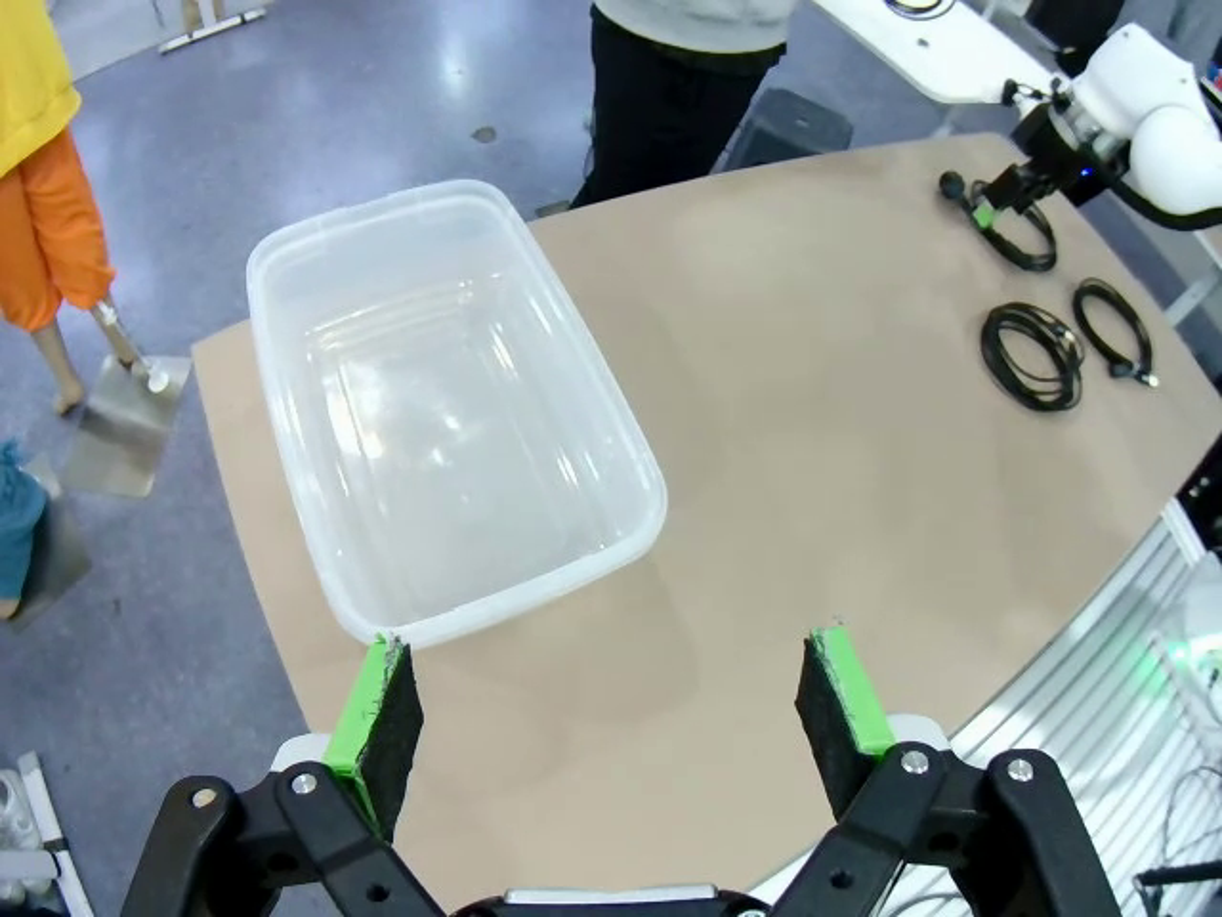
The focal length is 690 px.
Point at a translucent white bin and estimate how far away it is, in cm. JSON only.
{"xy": [472, 472], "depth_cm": 51.6}
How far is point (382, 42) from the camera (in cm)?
219.7
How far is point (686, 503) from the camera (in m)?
0.542
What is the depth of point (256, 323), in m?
0.434
